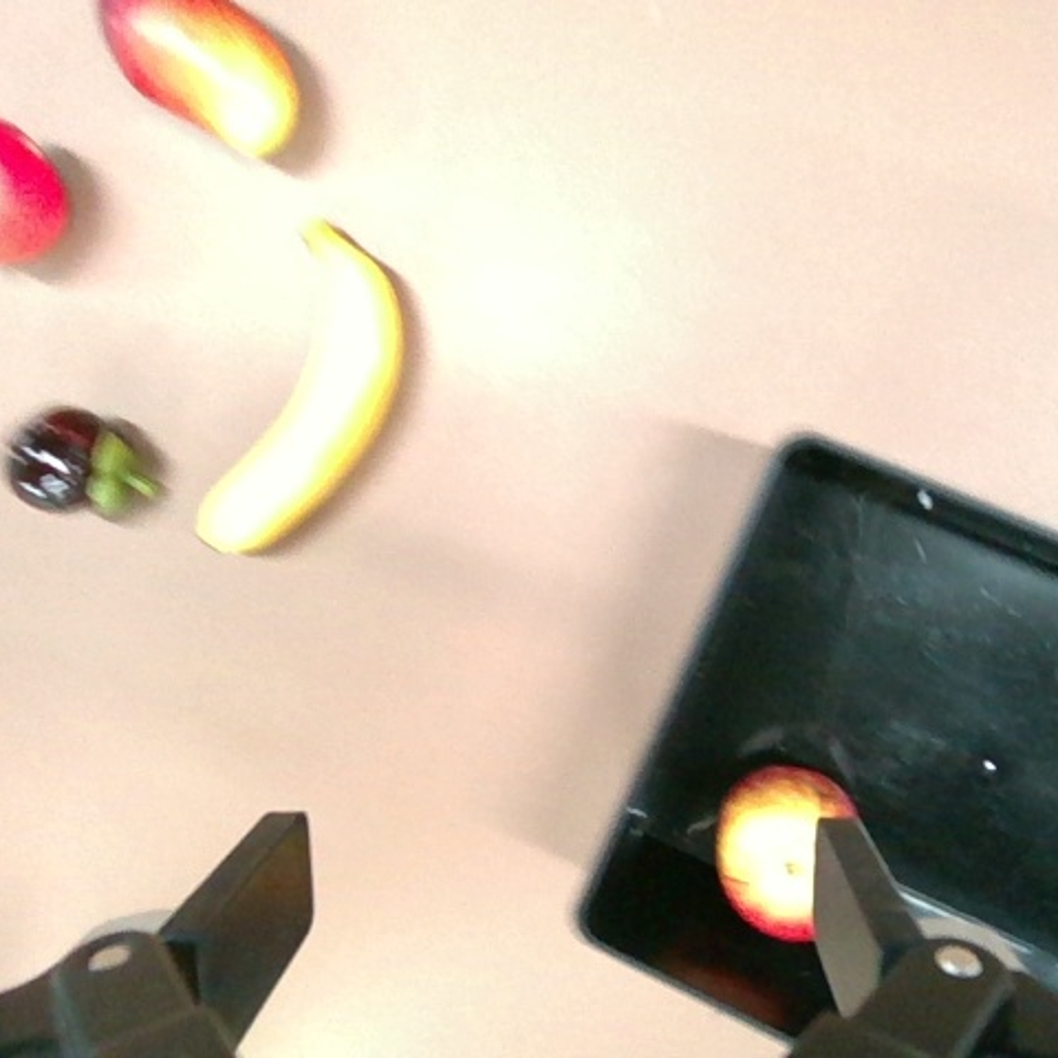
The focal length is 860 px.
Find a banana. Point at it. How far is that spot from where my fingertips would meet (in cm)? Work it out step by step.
Where the fingertips would meet: at (561, 861), depth ≈ 16.4 cm
Banana: at (331, 417), depth ≈ 44.5 cm
Forward = object depth - fingertip depth = 44.5 - 16.4 = 28.1 cm
Right of the fingertips ≈ -13.8 cm
Down from the fingertips ≈ -12.5 cm
Total distance = √(forward² + right² + down²) = √(28.1² + (-13.8)² + (-12.5)²) = 33.7 cm
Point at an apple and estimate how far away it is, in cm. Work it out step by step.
Position in the image: (772, 810)
Edges: (749, 921), (803, 768)
Size in pixels = √((803 - 749)² + (921 - 768)²) = 162 px
Real size ≈ 7.7 cm
Depth = focal length × real size / size in pixels = 860 × 7.7 / 162 = 40.9 cm
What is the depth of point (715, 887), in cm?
44.7
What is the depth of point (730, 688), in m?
0.451
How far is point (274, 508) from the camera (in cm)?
46.2
